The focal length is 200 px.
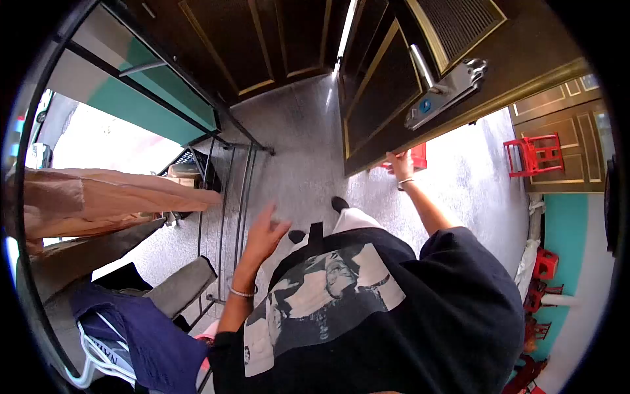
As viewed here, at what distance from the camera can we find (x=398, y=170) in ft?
1.644

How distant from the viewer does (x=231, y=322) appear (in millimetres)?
322

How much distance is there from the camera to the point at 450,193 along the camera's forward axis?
1.428m

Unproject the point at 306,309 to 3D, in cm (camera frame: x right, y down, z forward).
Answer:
(-0.9, 12.7, 22.5)

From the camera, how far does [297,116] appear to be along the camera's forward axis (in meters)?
1.312

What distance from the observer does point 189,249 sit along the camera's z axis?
1.356m

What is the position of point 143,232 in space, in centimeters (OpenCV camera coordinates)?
(-69.7, 10.9, 59.5)

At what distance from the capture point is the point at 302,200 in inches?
54.52

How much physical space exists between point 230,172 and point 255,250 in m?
1.094

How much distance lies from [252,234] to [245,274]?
0.080 metres

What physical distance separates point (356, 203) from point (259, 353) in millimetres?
1272

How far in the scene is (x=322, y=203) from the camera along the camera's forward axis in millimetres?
1387

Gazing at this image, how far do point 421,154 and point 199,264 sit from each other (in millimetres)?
1277

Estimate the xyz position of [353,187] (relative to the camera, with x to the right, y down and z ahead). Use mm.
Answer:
(271, -129, 1383)

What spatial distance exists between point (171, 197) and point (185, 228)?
1.094m

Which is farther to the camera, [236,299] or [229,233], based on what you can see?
[229,233]

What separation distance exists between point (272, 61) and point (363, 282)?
1.324m

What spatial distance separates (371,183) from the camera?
1.385m

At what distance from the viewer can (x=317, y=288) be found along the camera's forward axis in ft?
0.796
